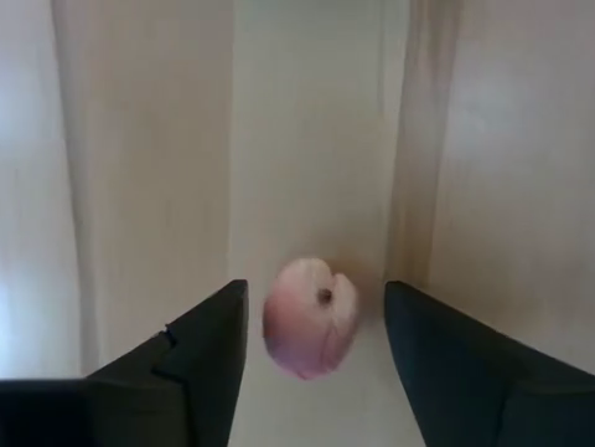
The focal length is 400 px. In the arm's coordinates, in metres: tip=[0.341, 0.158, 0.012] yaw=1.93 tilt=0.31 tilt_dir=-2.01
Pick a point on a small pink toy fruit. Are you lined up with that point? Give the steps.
Small pink toy fruit: at (311, 316)
Where the gripper would land: (318, 300)
Gap right in the picture ≈ 0.000 m
Gap up in the picture ≈ 0.000 m
Picture right, in the arm's axes = (cos(yaw), sin(yaw)) = (cos(1.93), sin(1.93)) = (-0.352, 0.936)
Picture up, in the arm's axes = (-sin(yaw), cos(yaw)) = (-0.936, -0.352)
Move = gap right × picture right + gap up × picture up = 0.000 × (-0.352, 0.936) + 0.000 × (-0.936, -0.352) = (0.000, 0.000) m
Target = tip + move = (0.341, 0.158) + (0.000, 0.000) = (0.341, 0.158) m
Length of the move = √(0.000² + 0.000²) = 0.000 m
Lined up (within 0.02 m)? 0.000 < 0.02, so yes
